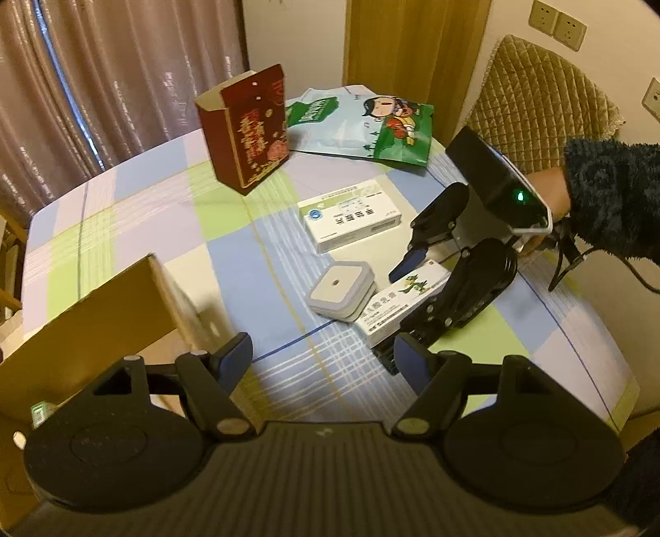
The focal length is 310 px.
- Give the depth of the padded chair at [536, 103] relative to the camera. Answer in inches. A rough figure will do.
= 23
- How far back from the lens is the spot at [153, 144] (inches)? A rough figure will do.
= 49
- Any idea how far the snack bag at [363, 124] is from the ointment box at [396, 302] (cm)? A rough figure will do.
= 29
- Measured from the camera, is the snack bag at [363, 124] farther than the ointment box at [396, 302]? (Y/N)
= Y.
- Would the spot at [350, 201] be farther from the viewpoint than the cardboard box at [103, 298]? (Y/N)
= Y.
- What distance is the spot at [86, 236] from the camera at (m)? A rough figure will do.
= 0.39
